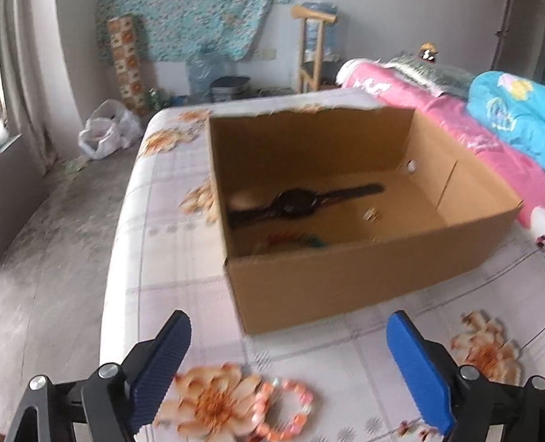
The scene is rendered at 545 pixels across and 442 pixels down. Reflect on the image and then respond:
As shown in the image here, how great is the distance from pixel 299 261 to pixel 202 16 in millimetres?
2066

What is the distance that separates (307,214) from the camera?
1.121ft

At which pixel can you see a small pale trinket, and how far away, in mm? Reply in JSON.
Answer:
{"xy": [371, 214], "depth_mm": 341}

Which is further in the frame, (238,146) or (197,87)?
(197,87)

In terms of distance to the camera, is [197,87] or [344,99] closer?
[344,99]

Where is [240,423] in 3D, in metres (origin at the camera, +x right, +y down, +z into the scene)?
(-0.028, 0.161, 0.178)

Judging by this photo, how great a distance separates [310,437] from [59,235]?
126.6 centimetres

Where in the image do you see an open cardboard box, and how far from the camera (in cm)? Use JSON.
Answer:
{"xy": [380, 283], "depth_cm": 21.9}

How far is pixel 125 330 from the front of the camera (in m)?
0.233

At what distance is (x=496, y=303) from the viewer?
0.794 ft

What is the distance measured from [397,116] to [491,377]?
35.8 centimetres

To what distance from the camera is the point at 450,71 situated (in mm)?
754

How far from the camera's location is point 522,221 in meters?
0.325

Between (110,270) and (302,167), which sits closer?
(110,270)

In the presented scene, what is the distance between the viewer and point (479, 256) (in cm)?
25.3

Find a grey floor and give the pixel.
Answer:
(14, 301)

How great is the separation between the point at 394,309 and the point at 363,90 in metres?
0.659

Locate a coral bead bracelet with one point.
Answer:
(285, 411)

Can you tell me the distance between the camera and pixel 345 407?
186 mm

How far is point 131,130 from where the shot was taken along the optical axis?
1450 mm

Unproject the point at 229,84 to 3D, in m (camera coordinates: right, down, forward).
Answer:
(-0.279, -0.869, 1.600)

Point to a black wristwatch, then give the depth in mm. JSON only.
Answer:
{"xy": [299, 204], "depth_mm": 339}
